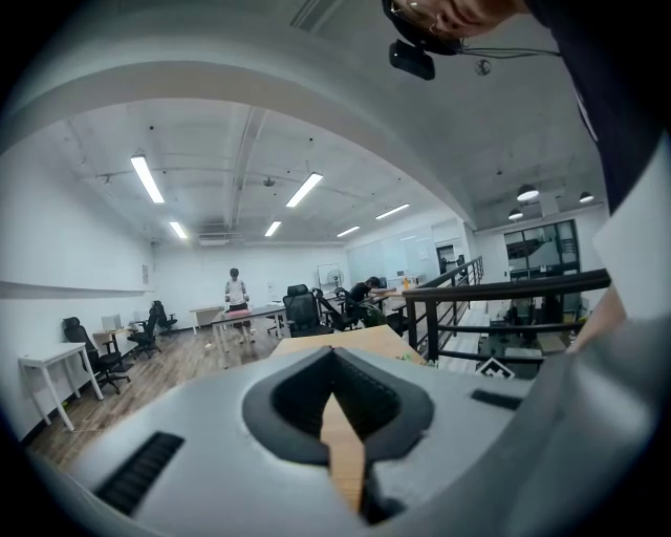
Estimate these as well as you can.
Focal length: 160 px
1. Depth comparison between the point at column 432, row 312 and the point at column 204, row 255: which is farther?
The point at column 204, row 255.
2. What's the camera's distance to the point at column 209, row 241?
4.14 meters.
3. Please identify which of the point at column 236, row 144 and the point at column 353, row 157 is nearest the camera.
The point at column 236, row 144.
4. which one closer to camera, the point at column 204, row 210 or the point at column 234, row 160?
The point at column 234, row 160.
